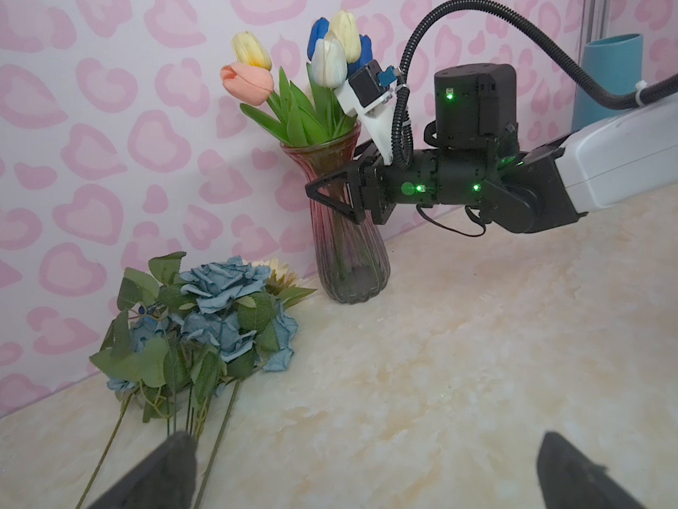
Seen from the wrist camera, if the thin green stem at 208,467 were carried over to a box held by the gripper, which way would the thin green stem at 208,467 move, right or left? Right
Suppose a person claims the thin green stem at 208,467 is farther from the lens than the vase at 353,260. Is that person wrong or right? Wrong
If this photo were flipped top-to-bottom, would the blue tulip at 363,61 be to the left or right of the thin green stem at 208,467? Right
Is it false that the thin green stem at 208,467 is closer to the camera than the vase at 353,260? No
